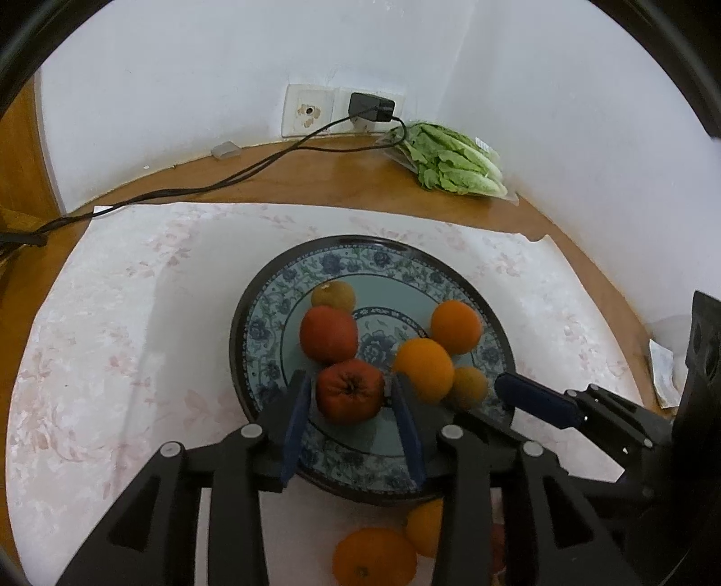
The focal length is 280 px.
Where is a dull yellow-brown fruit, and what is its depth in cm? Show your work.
Position in the image: (334, 294)
Opposite edges: (312, 291), (355, 298)
Size in pixels = sqrt((355 - 312)^2 + (298 - 291)^2) = 44 px
Actual size: about 2.4 cm
Depth = focal length * actual size / size in pixels = 280 * 2.4 / 44 = 15.3 cm
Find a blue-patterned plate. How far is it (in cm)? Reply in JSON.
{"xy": [399, 283], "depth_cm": 20.0}
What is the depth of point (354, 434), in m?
0.13
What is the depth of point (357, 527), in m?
0.10
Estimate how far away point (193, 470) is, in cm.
6.1
